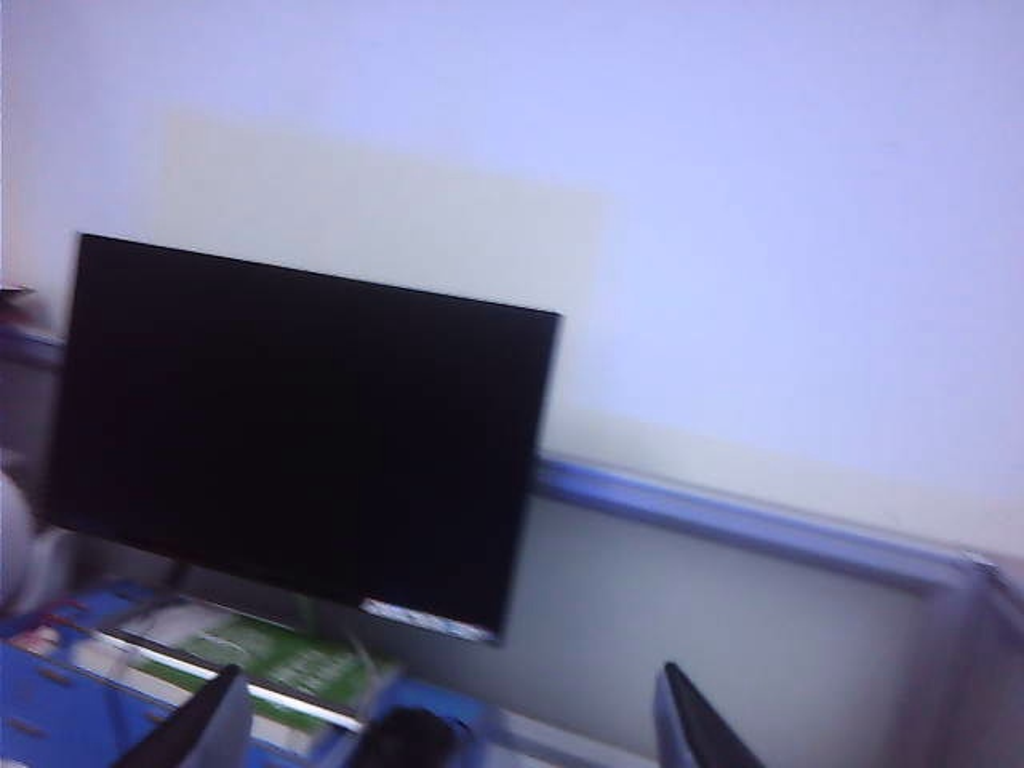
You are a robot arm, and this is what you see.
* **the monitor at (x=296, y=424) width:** 315 mm
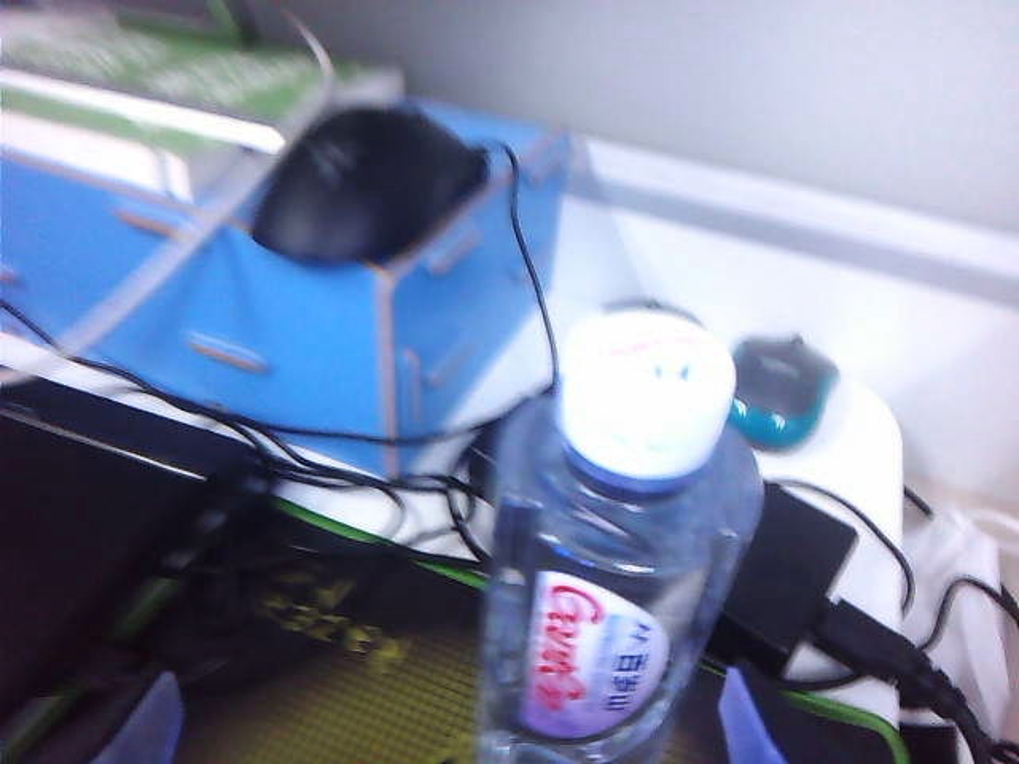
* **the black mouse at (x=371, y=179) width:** 69 mm
